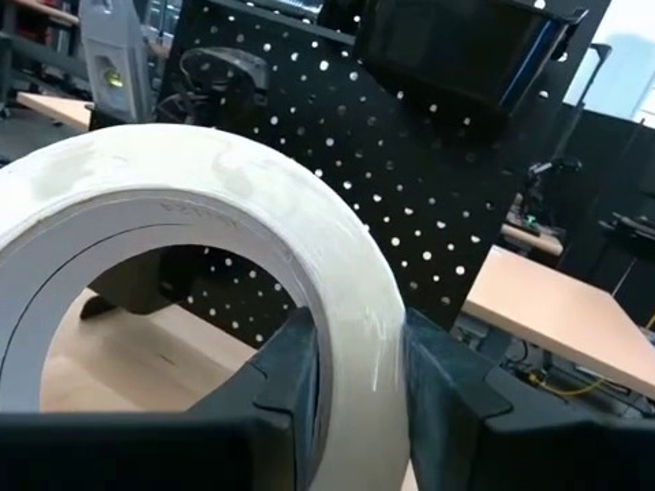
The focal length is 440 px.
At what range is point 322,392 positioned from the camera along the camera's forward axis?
9.2cm

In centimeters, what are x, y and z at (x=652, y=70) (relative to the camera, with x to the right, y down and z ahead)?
(241.3, -130.3, 331.7)

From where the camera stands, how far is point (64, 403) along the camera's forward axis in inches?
11.49

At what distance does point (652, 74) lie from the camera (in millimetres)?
3322

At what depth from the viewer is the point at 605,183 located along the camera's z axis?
2134mm

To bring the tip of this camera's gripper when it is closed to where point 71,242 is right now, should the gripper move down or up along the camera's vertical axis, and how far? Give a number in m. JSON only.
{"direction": "up", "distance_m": 0.020}

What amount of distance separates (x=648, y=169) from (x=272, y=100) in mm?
2287

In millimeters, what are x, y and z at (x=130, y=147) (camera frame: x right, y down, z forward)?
(-47, -23, 103)

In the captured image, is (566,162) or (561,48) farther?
(566,162)

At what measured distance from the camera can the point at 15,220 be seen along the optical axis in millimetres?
96

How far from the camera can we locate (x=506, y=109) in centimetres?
20.0

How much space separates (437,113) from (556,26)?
0.130 meters

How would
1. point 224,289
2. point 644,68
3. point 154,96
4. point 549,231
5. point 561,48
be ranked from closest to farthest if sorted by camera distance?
1. point 561,48
2. point 154,96
3. point 224,289
4. point 549,231
5. point 644,68

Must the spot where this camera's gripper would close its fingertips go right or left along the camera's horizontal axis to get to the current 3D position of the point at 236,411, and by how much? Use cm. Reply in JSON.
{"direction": "left", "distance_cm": 1.9}

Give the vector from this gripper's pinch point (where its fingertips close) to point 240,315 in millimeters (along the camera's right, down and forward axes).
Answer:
(-84, 43, 278)

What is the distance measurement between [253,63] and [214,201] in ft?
0.562

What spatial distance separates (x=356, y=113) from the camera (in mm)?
332

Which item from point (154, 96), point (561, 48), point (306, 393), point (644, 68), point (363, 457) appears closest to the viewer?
point (306, 393)

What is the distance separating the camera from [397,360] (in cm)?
9.6

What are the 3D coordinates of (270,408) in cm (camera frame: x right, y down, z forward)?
(-0.8, 2.2, 5.8)

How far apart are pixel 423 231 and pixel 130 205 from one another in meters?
0.251

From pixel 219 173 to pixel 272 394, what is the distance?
0.057m

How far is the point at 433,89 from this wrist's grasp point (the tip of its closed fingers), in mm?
142

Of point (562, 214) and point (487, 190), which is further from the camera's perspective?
point (562, 214)

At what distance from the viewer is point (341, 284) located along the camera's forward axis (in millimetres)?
96

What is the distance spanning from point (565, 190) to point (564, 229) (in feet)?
0.679

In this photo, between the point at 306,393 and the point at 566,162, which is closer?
the point at 306,393
